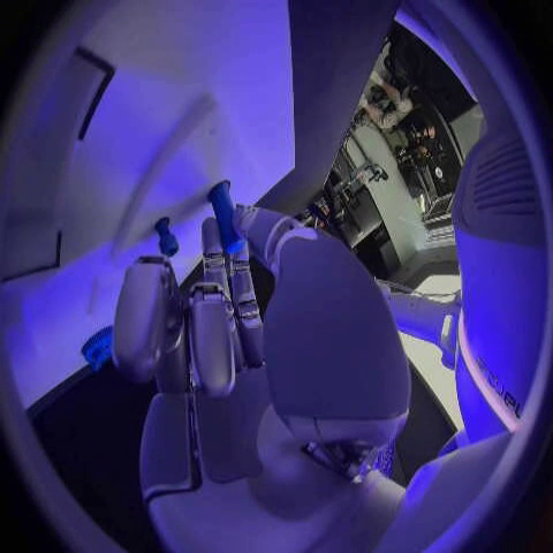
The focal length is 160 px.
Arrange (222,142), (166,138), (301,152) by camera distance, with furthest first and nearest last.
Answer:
(301,152) > (222,142) > (166,138)

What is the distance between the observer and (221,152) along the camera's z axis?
9.0 centimetres

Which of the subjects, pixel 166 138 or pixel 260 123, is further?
pixel 260 123

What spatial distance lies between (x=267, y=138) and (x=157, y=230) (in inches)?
4.16

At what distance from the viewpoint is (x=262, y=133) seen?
0.329ft

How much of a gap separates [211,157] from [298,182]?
23.6 cm

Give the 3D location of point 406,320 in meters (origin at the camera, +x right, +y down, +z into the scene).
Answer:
(0.367, 0.101, 0.328)

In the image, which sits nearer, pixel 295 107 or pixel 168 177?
pixel 168 177

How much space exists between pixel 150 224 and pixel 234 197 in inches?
3.56

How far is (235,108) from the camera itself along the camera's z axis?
67 mm

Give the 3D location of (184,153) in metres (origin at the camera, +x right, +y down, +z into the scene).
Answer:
(-0.049, -0.054, 0.068)

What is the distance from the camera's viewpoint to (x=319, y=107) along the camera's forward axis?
11.6cm

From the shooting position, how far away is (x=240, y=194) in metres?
0.158

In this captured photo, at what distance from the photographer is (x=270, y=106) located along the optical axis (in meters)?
0.081

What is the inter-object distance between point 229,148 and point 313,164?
0.211 metres

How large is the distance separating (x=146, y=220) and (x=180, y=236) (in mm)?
52

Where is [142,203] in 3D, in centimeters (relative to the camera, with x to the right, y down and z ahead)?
(-7.7, -3.4, 6.9)

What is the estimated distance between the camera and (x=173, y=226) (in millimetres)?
110

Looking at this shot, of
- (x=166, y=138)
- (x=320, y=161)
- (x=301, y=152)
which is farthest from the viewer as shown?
(x=320, y=161)

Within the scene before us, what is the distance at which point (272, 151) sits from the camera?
0.132 m

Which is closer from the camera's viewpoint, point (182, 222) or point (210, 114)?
point (210, 114)

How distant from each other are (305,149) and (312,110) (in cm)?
6.6

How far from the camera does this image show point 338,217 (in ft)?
1.780
